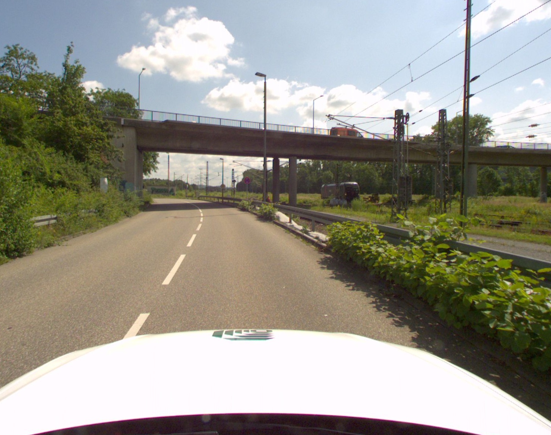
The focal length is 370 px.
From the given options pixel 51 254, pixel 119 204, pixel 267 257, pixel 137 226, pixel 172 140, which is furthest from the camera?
pixel 172 140

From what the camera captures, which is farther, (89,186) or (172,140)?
(172,140)

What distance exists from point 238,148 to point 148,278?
35.5m

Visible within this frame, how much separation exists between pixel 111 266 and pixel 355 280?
4904mm

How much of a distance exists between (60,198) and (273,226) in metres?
8.51

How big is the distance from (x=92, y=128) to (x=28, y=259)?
18257 millimetres

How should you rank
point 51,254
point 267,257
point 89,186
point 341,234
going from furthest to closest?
point 89,186 → point 51,254 → point 267,257 → point 341,234

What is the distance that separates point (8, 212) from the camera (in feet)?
28.1

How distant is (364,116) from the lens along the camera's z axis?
77.0 ft

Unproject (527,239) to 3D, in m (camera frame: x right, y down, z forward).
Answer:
(8.84, 0.72, 14.25)

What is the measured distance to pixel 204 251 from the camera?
9297 millimetres

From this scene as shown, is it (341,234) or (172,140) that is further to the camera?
(172,140)

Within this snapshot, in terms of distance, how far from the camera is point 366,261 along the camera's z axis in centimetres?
649

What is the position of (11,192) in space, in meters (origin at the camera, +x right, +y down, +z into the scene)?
(-6.65, -0.60, 8.52)

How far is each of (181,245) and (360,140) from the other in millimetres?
39274

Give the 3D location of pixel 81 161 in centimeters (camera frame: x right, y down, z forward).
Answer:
(-1306, -366, 2313)

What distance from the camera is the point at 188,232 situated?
14.0m

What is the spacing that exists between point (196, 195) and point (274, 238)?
68.8 metres

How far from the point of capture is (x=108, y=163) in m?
24.8

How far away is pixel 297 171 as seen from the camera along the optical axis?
4618 centimetres

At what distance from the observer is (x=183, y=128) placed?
110 ft

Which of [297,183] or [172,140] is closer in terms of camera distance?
[172,140]

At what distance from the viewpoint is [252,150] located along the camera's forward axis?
41.9 m
